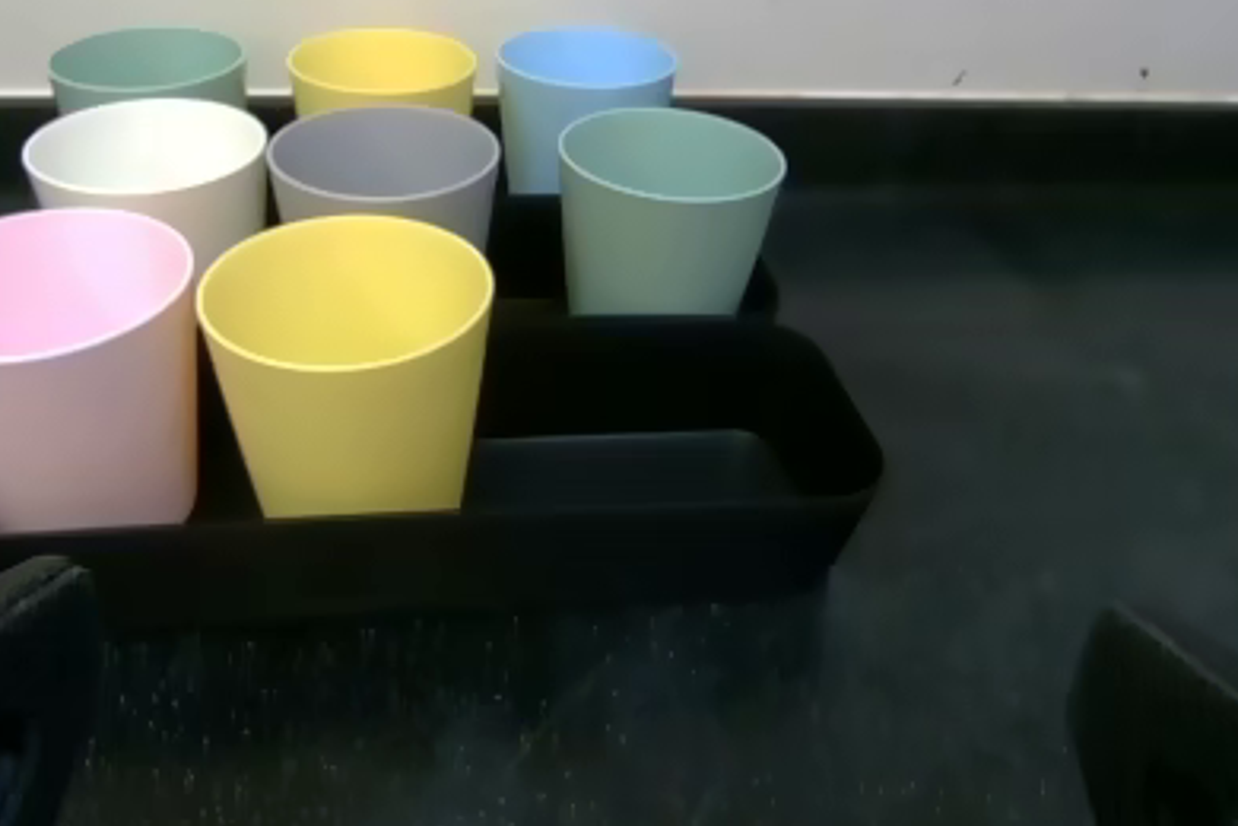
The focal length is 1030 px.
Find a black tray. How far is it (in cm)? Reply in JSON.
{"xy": [671, 452], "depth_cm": 34.1}
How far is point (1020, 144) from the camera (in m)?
0.529
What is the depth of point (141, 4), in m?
0.455
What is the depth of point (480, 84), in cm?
48.8
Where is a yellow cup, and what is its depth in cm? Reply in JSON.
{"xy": [347, 297], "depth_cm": 29.7}
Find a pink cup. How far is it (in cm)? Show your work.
Pixel: (30, 312)
Endpoints: (29, 214), (38, 529)
Size in pixels = √((38 − 29)² + (529 − 214)²) = 315 px
True size ≈ 8.6 cm
Distance from the camera = focal length × true size / size in pixels = 1030 × 8.6 / 315 = 28.1 cm
